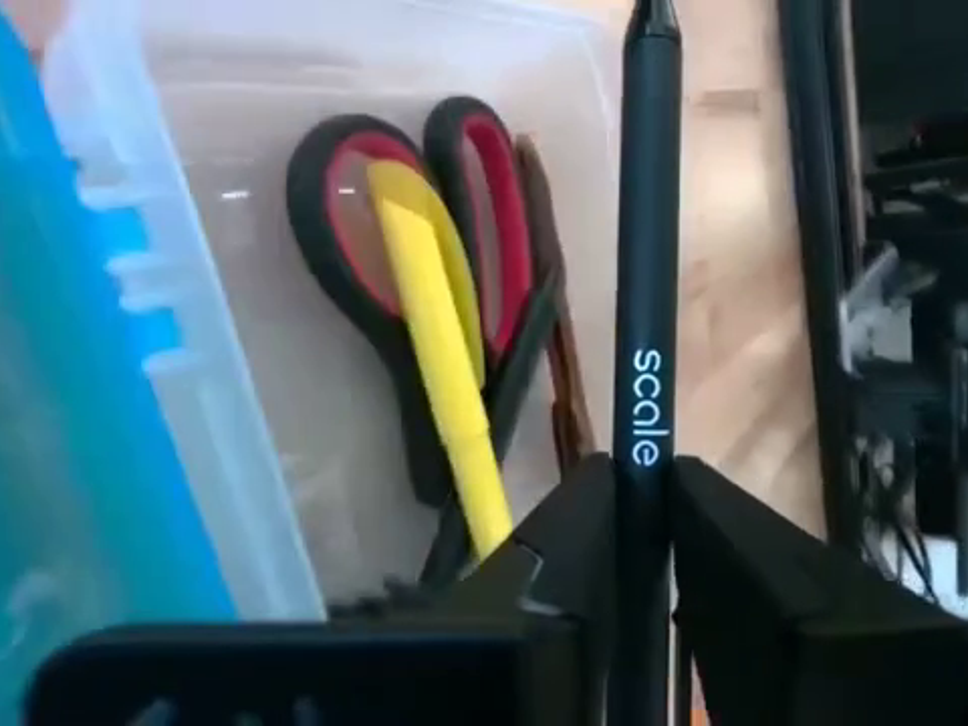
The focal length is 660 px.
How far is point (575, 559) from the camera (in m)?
0.07
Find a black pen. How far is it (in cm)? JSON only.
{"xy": [642, 321], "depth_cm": 10.0}
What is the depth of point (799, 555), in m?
0.07
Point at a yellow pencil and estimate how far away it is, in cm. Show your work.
Pixel: (436, 345)
Edges: (418, 364), (482, 347)
Apparent size = √((482 - 418)² + (364 - 347)²) = 66 px
True size ≈ 1.6 cm
Depth = focal length × true size / apparent size = 660 × 1.6 / 66 = 16.0 cm
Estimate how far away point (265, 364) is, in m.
0.14
